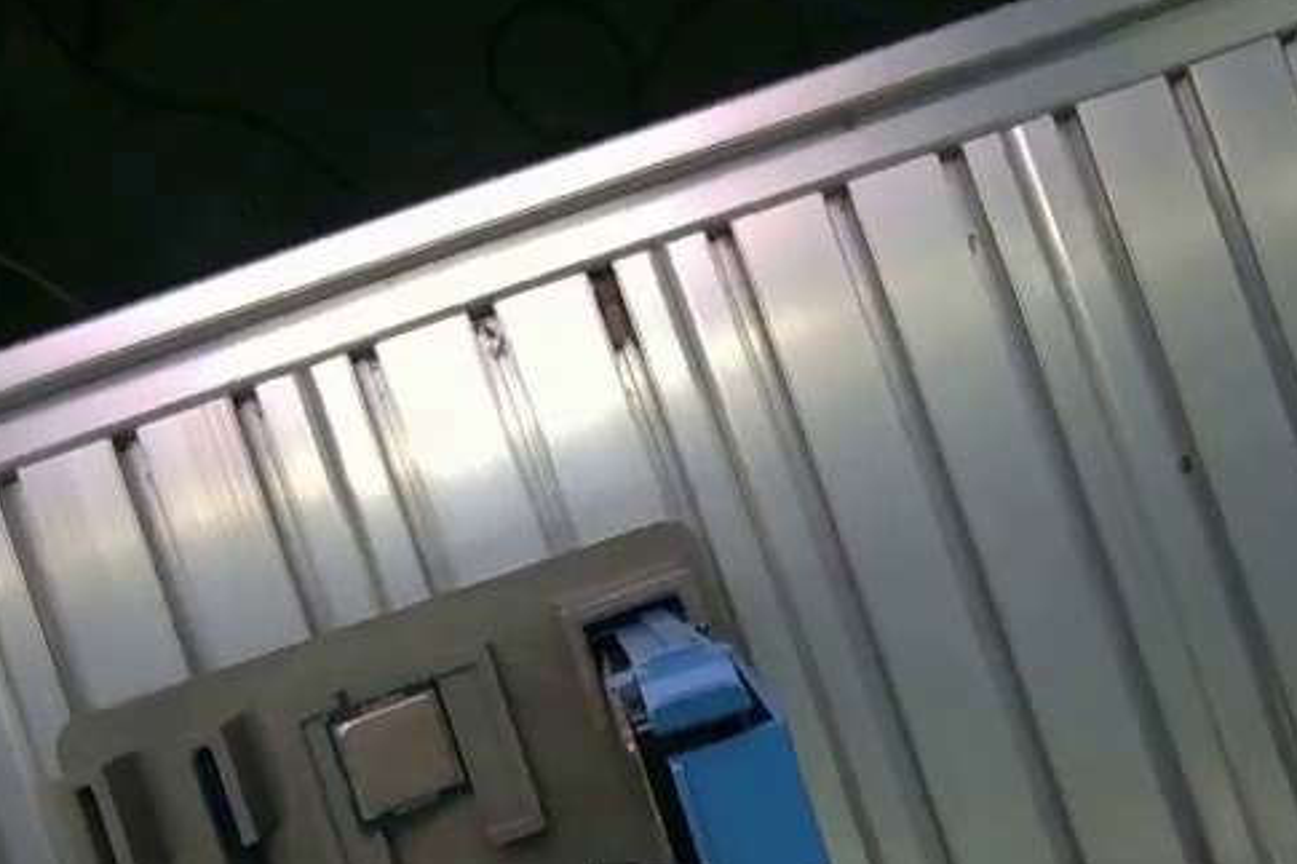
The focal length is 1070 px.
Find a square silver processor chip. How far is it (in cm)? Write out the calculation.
Pixel: (402, 763)
Endpoints: (347, 771), (451, 737)
Span in the image = sqrt((451 - 347)^2 + (771 - 737)^2) = 109 px
Physical span ≈ 3.2 cm
Distance from the camera = focal length * physical span / span in the image = 1070 * 3.2 / 109 = 31.4 cm
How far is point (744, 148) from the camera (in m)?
0.345
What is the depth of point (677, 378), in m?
0.340
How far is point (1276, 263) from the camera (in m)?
0.345
